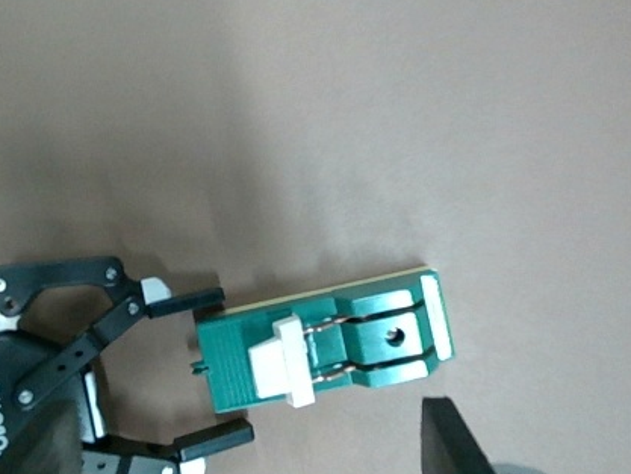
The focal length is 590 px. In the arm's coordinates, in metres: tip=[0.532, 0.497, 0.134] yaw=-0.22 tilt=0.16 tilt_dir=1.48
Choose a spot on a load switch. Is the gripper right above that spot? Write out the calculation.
Load switch: pixel (321, 352)
Spot straight below the gripper: (265, 345)
Gap right in the picture ~ 0.026 m
Gap up in the picture ~ -0.005 m
Picture right, in the arm's axes = (cos(yaw), sin(yaw)) = (cos(-0.22), sin(-0.22)) = (0.976, -0.218)
Picture up, in the arm's axes = (-sin(yaw), cos(yaw)) = (0.218, 0.976)
Move = gap right * picture right + gap up * picture up = 0.026 * (0.976, -0.218) + (-0.005) * (0.218, 0.976) = (0.024, -0.011) m
Target = tip + move = (0.532, 0.497) + (0.024, -0.011) = (0.556, 0.486) m
Length of the move = sqrt(0.024**2 + (-0.011)**2) = 0.026 m
Lined up (within 0.02 m)? 0.026 >= 0.02, so no
